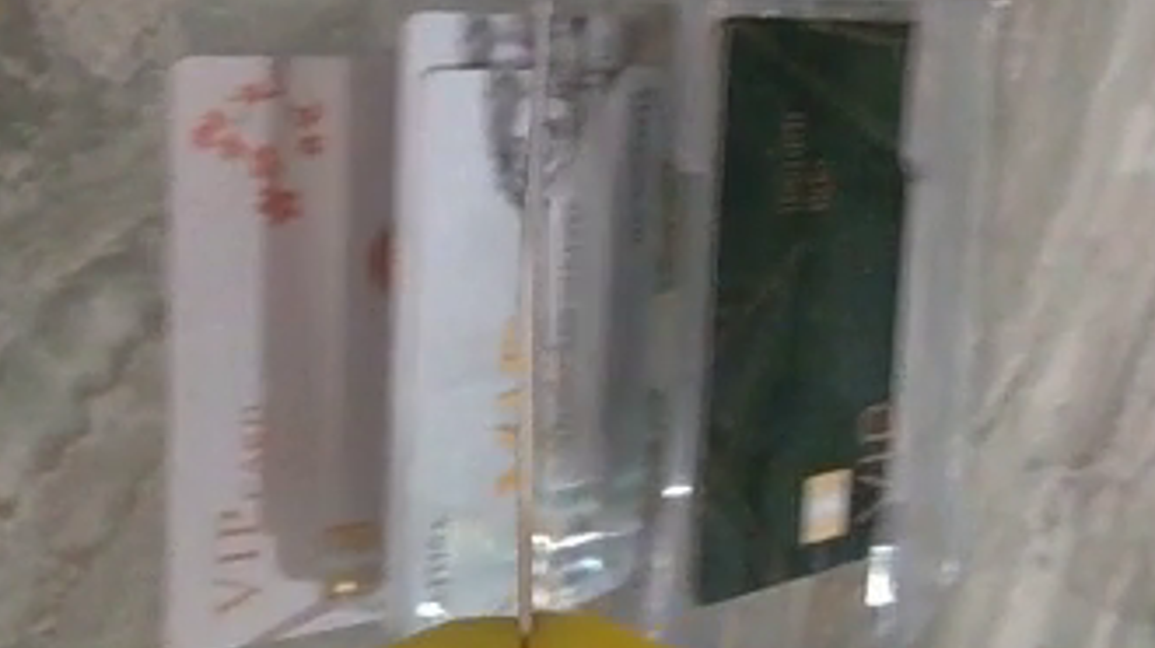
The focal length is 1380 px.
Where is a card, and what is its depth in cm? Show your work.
Position in the image: (810, 250)
Opposite edges: (788, 578), (823, 22)
Span in the image = √((823 - 788)² + (578 - 22)²) = 557 px
Actual span ≈ 8.5 cm
Distance = focal length · actual span / span in the image = 1380 · 8.5 / 557 = 21.1 cm
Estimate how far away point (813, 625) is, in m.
0.246
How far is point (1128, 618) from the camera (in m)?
0.236
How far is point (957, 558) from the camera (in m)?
0.240
